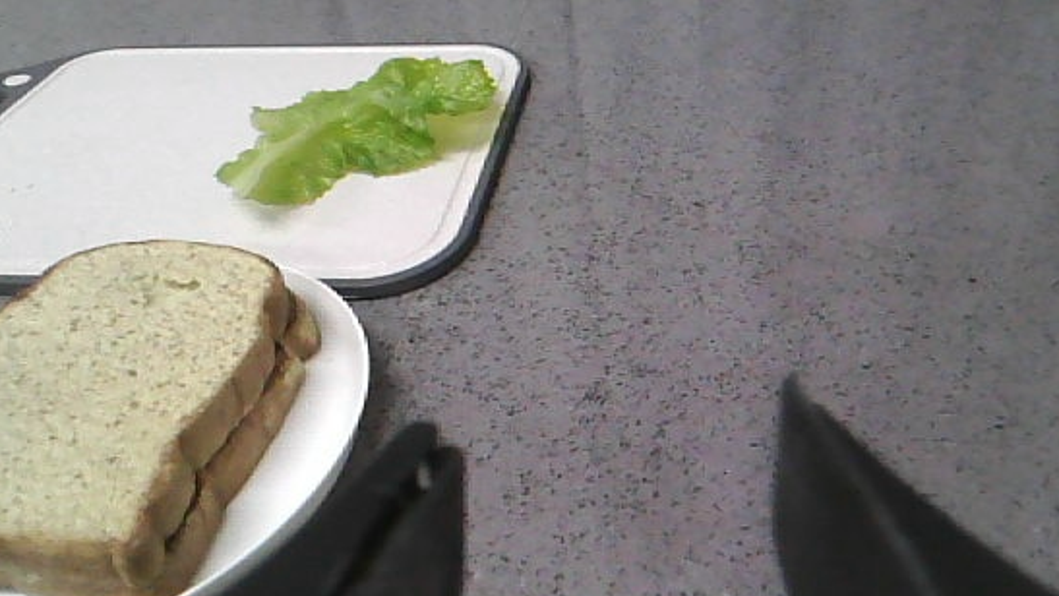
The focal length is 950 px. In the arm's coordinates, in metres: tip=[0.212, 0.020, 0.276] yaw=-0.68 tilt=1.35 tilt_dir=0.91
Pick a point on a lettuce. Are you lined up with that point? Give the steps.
Lettuce: at (370, 128)
Going straight down, the gripper lands: below the picture
Offset right in the picture: about -0.134 m
Offset up in the picture: about 0.358 m
Picture right, in the arm's axes = (cos(yaw), sin(yaw)) = (cos(-0.68), sin(-0.68)) = (0.778, -0.629)
Picture up, in the arm's axes = (-sin(yaw), cos(yaw)) = (0.629, 0.778)
Move = offset right * picture right + offset up * picture up = -0.134 * (0.778, -0.629) + 0.358 * (0.629, 0.778) = (0.121, 0.363) m
Goal = tip + move = (0.212, 0.020) + (0.121, 0.363) = (0.333, 0.383) m
Distance to move = sqrt(0.121^2 + 0.363^2) = 0.383 m
Lined up (within 0.02 m)? 0.383 >= 0.02, so no
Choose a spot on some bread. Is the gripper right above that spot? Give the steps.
Bread: at (142, 372)
Going straight down, the gripper lands: below the picture
Offset right in the picture: about -0.171 m
Offset up in the picture: about 0.165 m
Picture right, in the arm's axes = (cos(yaw), sin(yaw)) = (cos(-0.68), sin(-0.68)) = (0.778, -0.629)
Picture up, in the arm's axes = (-sin(yaw), cos(yaw)) = (0.629, 0.778)
Move = offset right * picture right + offset up * picture up = -0.171 * (0.778, -0.629) + 0.165 * (0.629, 0.778) = (-0.029, 0.236) m
Goal = tip + move = (0.212, 0.020) + (-0.029, 0.236) = (0.183, 0.256) m
Distance to move = sqrt((-0.029)^2 + 0.236^2) = 0.238 m
Lined up (within 0.02 m)? 0.238 >= 0.02, so no
